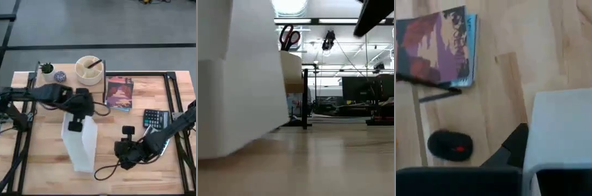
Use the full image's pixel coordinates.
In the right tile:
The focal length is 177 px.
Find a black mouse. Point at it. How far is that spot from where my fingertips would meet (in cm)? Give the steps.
Where the fingertips would meet: at (529, 130), depth ≈ 11.0 cm
Black mouse: at (449, 146), depth ≈ 36.0 cm
Forward = object depth − fingertip depth = 36.0 − 11.0 = 25.0 cm
Right of the fingertips ≈ -14.1 cm
Down from the fingertips ≈ 7.7 cm
Distance = √(forward² + right² + down²) = √(25.0² + (-14.1)² + 7.7²) = 29.7 cm
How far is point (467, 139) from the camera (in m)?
0.368
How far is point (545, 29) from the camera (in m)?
0.358
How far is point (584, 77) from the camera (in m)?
0.339
